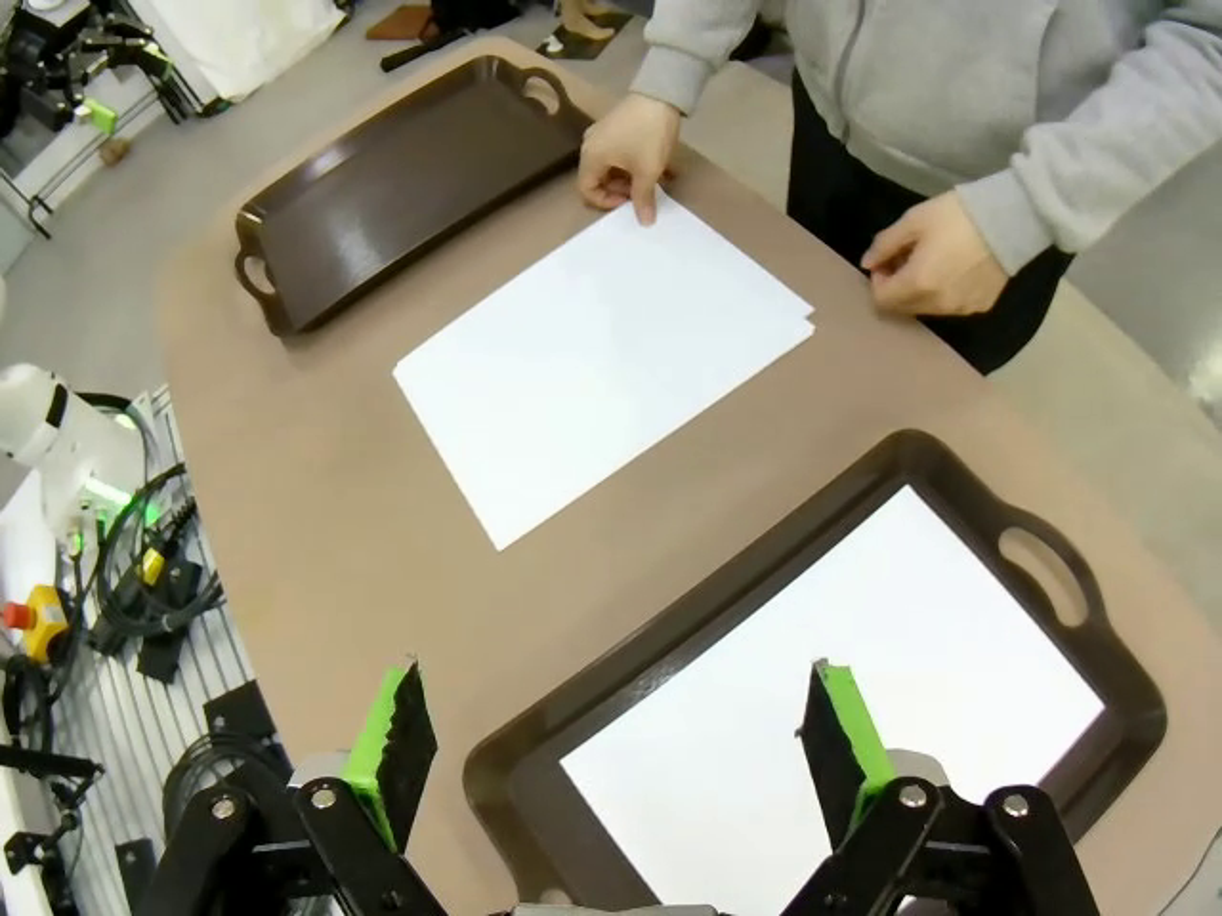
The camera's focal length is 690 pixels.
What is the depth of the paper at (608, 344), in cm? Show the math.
Real size ≈ 30.4 cm
Edge pixels: (444, 458), (741, 253)
Size in pixels = sqrt((741 - 444)^2 + (458 - 253)^2) = 361 px
Distance from the camera = focal length * real size / size in pixels = 690 * 30.4 / 361 = 58.1 cm
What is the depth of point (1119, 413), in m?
1.312
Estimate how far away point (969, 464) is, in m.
0.450
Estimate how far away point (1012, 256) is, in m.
0.422
